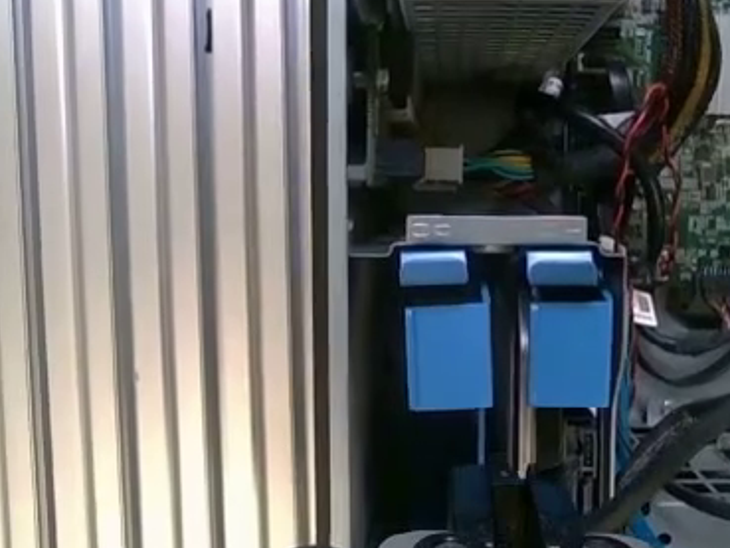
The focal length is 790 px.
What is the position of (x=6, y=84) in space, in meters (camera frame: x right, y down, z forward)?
(-0.153, -0.082, 0.349)

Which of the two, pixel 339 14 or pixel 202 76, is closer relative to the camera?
pixel 339 14

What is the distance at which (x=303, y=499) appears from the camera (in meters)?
0.356

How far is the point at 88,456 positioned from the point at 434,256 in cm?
23.8

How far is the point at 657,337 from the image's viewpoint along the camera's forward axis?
0.316m

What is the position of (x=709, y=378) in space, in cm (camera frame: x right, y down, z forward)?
(14.9, 4.5, 32.7)

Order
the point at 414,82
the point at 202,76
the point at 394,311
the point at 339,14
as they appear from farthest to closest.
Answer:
the point at 202,76, the point at 414,82, the point at 394,311, the point at 339,14

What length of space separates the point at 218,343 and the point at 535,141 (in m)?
0.164

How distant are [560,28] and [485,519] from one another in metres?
0.134

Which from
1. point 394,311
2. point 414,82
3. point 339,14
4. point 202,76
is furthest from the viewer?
point 202,76

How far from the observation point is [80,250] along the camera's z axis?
35.3cm

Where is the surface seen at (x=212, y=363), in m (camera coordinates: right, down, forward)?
(-0.066, 0.039, 0.354)

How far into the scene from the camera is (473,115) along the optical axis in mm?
310

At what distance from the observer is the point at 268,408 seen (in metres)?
0.354

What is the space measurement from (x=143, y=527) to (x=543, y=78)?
0.261m

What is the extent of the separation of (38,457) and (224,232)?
131 mm

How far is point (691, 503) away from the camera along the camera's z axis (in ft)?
0.770

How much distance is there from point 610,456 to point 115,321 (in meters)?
0.234

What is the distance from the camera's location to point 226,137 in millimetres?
346

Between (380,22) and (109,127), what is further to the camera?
(109,127)

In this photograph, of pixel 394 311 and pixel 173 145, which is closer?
pixel 394 311

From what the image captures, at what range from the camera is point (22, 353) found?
1.177 ft

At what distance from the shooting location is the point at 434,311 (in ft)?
0.624
